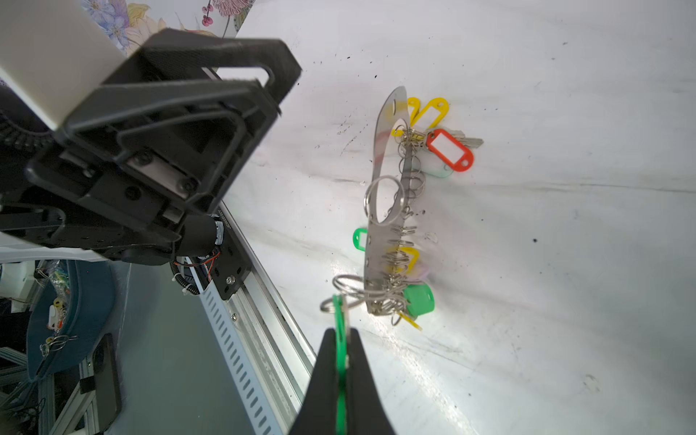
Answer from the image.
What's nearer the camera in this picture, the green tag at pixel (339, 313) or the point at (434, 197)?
The green tag at pixel (339, 313)
